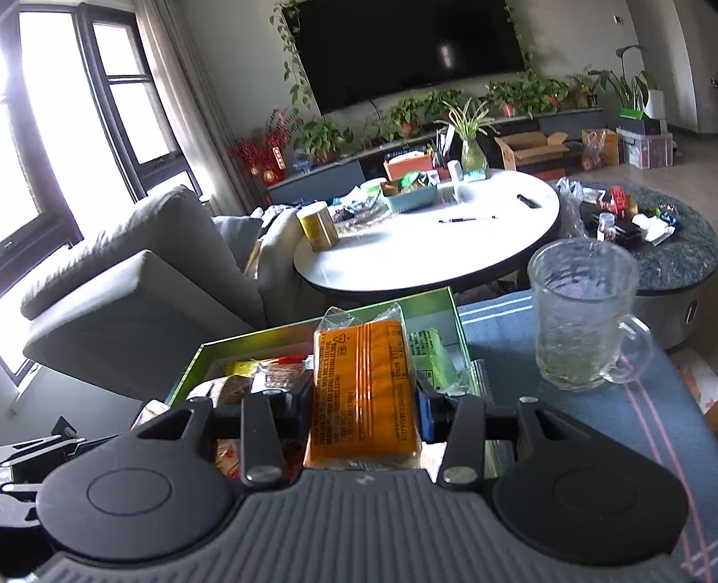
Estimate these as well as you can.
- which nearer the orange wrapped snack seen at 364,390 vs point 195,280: orange wrapped snack seen at 364,390
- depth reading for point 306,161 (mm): 2198
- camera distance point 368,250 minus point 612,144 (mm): -901
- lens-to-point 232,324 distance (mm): 613
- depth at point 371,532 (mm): 42
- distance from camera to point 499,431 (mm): 82
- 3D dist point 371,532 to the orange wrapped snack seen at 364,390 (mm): 72
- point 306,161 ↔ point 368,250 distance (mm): 1696
